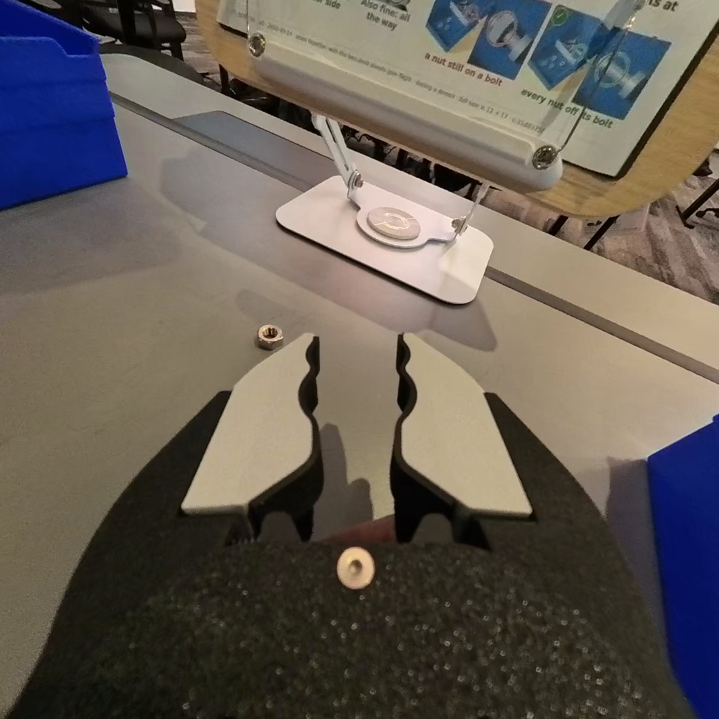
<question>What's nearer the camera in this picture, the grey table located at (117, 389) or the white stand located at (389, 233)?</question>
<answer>The grey table</answer>
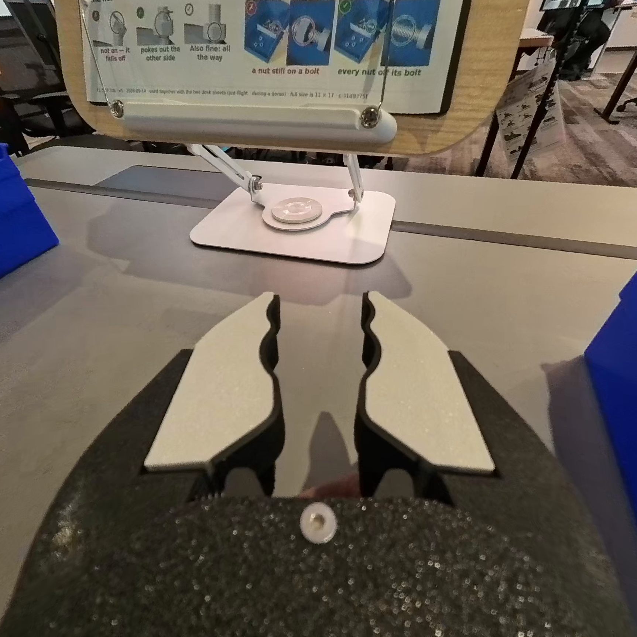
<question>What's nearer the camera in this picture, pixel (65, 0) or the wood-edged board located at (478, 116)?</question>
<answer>The wood-edged board located at (478, 116)</answer>
